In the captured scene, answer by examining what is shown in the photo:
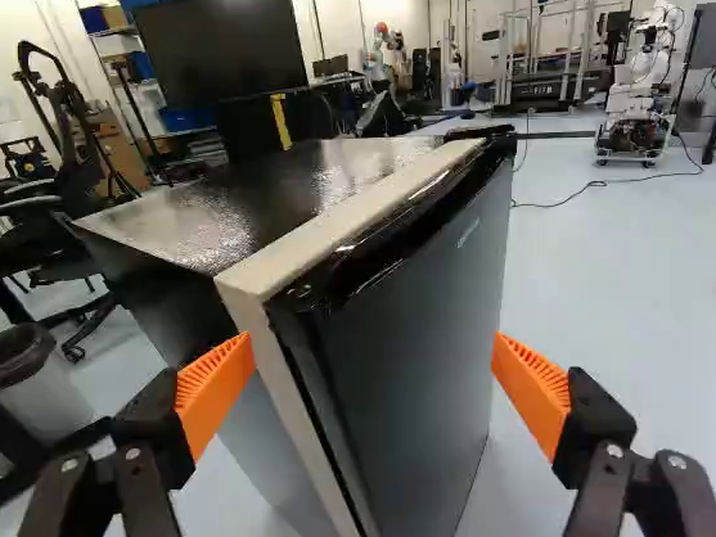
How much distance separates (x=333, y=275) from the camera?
187mm

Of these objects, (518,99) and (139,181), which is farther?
(518,99)

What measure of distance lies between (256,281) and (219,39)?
323.0 cm

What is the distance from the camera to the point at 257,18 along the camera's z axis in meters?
2.437

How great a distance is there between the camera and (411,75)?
7.388 meters

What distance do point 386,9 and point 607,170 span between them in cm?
642.4

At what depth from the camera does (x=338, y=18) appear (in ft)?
19.512

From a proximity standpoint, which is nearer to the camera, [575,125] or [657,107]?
[657,107]

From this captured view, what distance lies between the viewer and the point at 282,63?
2797 mm

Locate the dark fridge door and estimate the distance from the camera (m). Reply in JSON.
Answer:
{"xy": [419, 350], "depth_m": 0.284}

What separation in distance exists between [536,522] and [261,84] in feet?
11.527

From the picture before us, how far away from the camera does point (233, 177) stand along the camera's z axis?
18.05 inches

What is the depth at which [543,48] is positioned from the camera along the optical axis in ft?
19.139

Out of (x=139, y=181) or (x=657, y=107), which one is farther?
(x=139, y=181)

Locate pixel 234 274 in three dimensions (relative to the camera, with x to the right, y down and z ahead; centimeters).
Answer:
(-7.9, 0.4, 20.1)

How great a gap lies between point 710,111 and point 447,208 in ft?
13.142

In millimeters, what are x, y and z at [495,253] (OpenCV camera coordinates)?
(216, -23, 469)

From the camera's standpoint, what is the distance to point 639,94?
2267 millimetres

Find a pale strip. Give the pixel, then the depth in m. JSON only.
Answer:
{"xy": [336, 226], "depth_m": 0.240}
